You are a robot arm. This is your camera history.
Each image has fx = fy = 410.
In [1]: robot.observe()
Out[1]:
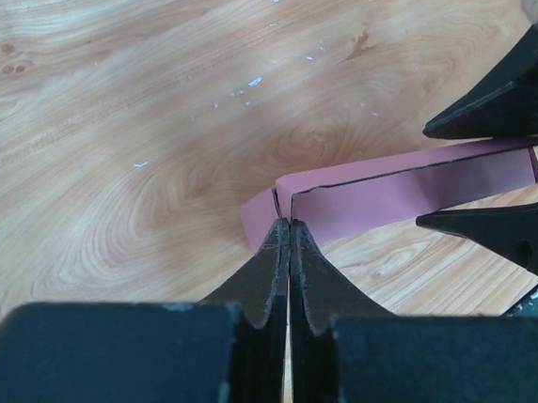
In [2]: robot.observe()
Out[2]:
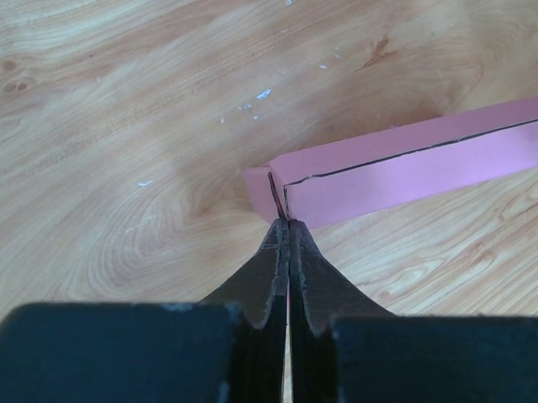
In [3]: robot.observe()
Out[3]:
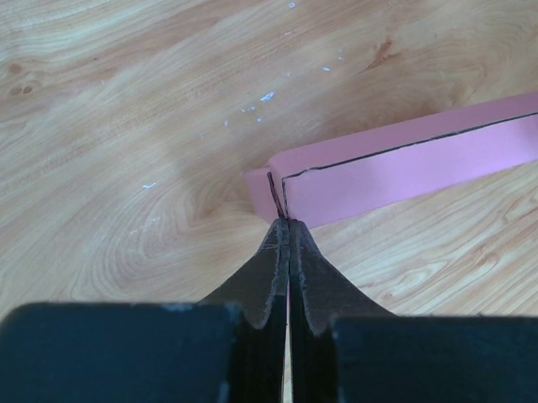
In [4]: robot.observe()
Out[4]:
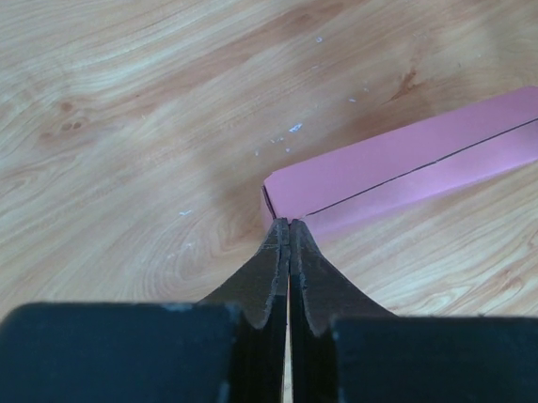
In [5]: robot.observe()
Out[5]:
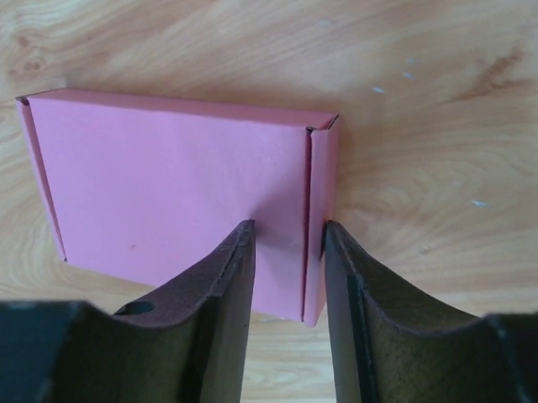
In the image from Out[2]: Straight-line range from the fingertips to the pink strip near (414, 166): 52mm.
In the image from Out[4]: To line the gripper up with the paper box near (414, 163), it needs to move 49mm to the right.
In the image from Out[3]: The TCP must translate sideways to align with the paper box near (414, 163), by 46mm to the right.
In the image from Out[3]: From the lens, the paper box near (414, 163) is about 150mm away.
